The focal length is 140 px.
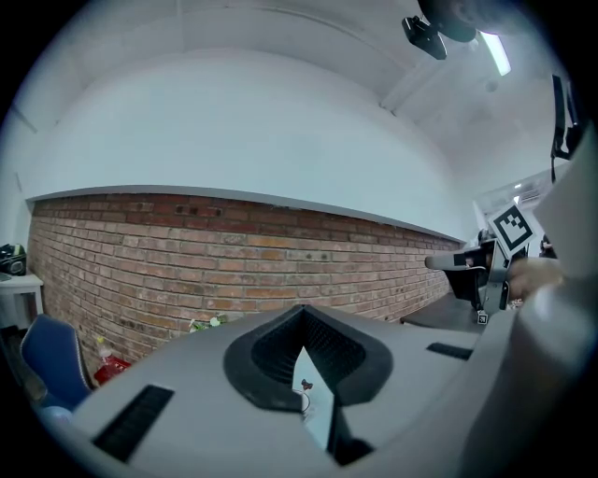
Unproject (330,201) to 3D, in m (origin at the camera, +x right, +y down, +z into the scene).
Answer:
(0.139, -0.161, 0.605)

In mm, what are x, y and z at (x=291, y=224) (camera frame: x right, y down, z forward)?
(-38, -63, 679)

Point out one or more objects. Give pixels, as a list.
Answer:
- spoon (306, 384)

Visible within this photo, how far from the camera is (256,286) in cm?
58.7

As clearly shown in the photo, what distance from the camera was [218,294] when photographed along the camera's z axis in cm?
53.1

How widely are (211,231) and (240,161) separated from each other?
0.323m

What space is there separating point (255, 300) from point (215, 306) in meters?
0.178

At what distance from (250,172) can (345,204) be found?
435mm

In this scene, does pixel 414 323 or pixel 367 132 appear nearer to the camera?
pixel 414 323

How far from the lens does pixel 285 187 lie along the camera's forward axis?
1.803ft

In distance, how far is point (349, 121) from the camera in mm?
773

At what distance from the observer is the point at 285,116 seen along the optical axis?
2.008ft

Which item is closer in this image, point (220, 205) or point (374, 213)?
point (220, 205)

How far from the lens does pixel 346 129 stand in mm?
740

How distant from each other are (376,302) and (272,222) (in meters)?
0.775

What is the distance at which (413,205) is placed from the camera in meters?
0.843

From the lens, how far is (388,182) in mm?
775

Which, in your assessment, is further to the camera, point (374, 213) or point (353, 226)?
point (353, 226)
